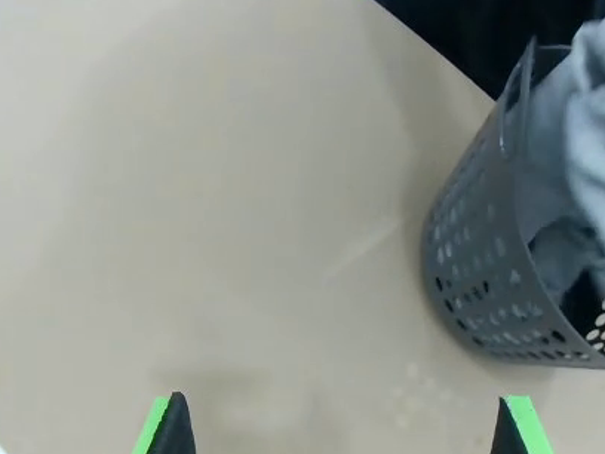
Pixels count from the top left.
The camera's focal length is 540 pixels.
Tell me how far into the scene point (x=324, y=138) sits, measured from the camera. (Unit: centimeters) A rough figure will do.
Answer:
51 cm.
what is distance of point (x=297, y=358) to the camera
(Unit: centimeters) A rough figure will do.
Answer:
44 cm.
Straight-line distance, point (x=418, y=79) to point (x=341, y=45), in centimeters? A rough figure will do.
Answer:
9 cm.
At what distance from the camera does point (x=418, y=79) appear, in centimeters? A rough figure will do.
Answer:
55 cm.
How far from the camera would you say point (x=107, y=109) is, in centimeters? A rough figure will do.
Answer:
48 cm.
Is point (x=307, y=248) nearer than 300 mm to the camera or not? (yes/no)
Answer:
No.
